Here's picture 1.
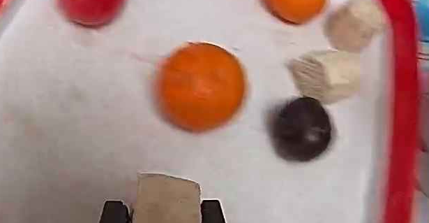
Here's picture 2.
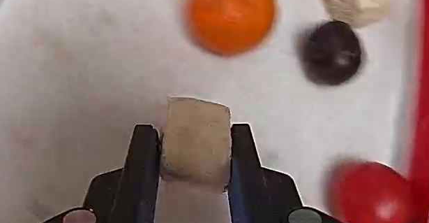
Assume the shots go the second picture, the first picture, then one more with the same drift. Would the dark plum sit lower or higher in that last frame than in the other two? Lower.
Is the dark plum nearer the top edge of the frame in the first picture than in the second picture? No.
